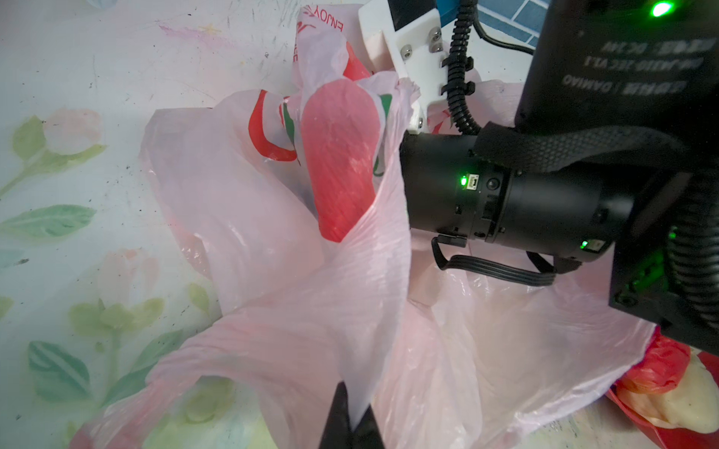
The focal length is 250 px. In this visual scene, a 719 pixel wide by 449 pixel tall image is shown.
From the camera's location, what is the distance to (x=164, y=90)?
25.2 centimetres

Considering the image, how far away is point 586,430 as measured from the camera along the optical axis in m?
0.258

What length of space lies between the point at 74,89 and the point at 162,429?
278mm

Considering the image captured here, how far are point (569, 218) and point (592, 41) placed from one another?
61mm

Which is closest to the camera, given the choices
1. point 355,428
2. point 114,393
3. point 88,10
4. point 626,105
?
point 355,428

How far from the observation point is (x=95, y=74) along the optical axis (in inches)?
9.29

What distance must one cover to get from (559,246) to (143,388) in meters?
0.260

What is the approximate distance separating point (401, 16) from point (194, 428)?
0.277 meters

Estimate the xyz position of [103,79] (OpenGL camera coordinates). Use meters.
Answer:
(-0.238, 0.126, -0.236)

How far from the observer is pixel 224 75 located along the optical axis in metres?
0.283

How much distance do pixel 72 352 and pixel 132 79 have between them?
0.753 feet

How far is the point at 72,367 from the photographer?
0.498 feet

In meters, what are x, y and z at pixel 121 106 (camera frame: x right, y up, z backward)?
(-0.218, 0.101, -0.232)

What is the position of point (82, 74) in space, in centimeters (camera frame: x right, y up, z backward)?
(-25.3, 12.8, -23.2)

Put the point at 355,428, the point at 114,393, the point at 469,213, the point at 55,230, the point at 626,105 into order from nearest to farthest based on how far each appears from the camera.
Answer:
the point at 355,428 → the point at 626,105 → the point at 469,213 → the point at 114,393 → the point at 55,230

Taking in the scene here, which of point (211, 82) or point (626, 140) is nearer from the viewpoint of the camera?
point (626, 140)

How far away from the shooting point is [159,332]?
175 millimetres

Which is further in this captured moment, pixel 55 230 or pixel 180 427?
pixel 55 230

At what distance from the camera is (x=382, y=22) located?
0.498 feet

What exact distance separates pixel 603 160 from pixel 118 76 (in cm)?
36.6

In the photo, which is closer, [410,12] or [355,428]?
[355,428]

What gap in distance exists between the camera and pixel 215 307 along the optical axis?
19.2cm

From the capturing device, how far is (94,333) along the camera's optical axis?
0.162m
